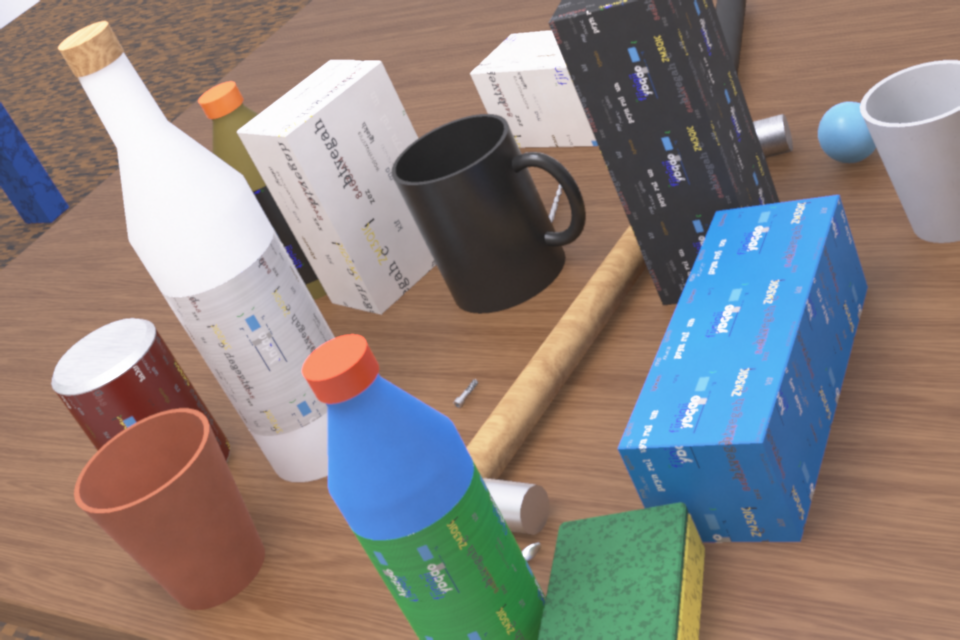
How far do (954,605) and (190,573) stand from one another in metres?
0.416

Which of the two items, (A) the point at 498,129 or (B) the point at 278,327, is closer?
(B) the point at 278,327

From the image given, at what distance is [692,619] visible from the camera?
2.081ft

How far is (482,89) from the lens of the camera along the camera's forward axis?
3.677ft

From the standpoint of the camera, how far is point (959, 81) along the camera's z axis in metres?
0.795

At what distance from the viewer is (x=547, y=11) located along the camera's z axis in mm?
1369

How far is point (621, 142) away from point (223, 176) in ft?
0.757

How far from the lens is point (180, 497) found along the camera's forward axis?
29.79 inches

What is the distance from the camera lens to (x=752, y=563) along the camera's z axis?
66.4 centimetres

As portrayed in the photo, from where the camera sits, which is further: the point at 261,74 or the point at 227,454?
the point at 261,74

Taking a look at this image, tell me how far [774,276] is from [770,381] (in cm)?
8.8

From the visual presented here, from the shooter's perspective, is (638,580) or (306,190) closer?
(638,580)

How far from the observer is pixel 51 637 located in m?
2.032

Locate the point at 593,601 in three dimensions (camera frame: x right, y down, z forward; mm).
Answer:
(53, 130, 638)

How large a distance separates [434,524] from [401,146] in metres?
0.455

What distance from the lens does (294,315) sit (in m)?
0.824

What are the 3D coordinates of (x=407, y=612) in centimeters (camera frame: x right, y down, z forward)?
(-3.3, 13.4, 63.3)

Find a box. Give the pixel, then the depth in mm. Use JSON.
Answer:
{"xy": [750, 372], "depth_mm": 672}
